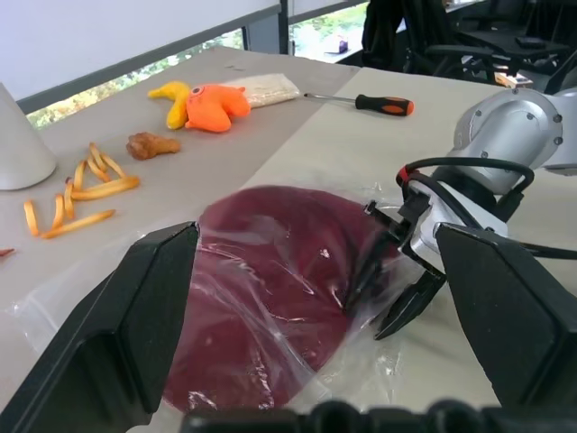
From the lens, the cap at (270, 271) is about 24 centimeters away.
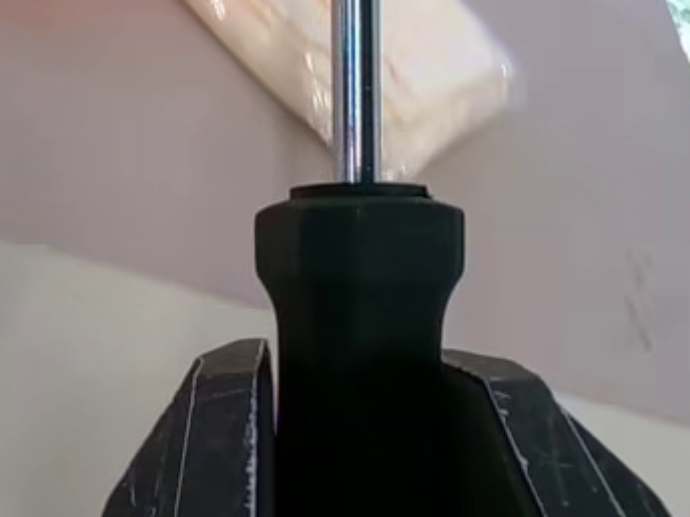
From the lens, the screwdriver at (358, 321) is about 9 centimeters away.
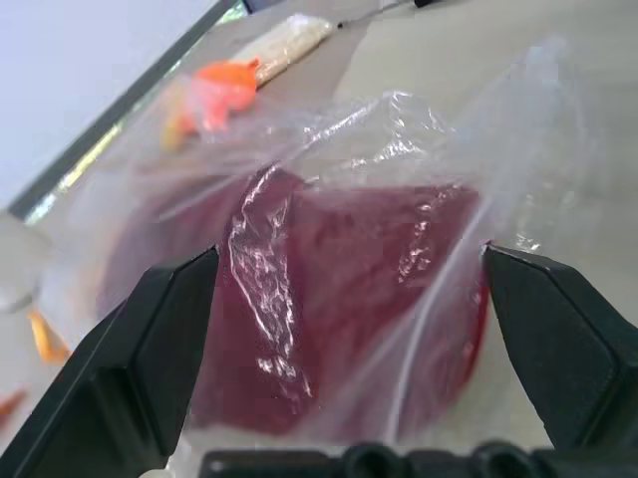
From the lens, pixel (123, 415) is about 6 centimeters away.
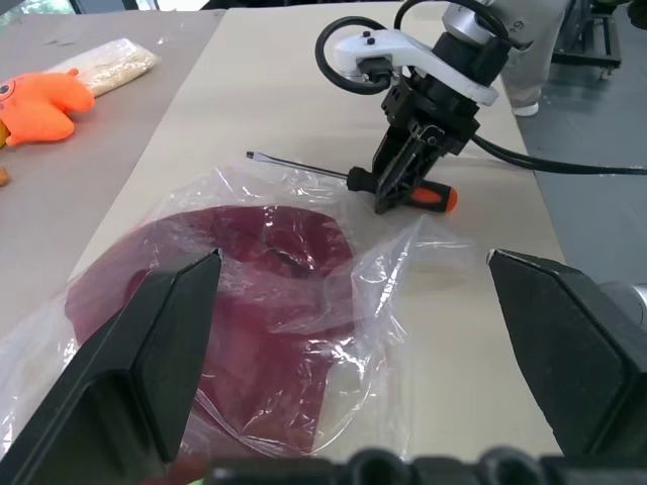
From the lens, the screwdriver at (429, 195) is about 29 centimeters away.
